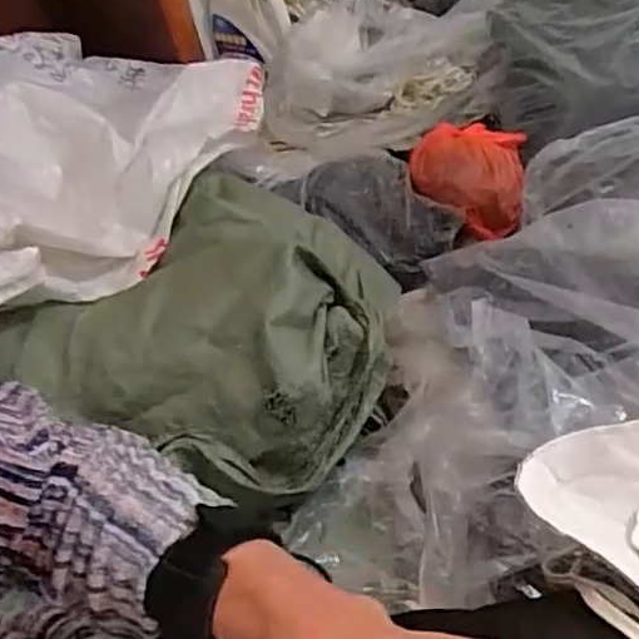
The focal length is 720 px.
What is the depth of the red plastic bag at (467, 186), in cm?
105.3
